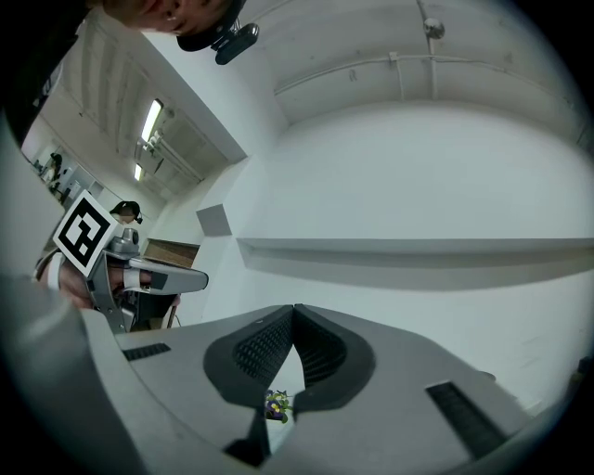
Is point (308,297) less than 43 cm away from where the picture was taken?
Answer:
no
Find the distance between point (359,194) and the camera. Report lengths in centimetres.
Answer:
59.4 cm
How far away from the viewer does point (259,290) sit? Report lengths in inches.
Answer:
30.2 in
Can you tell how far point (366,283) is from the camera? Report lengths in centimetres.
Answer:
54.5 cm
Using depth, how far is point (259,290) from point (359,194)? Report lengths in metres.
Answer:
0.729 m
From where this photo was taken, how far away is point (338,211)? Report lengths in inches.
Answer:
23.7 in
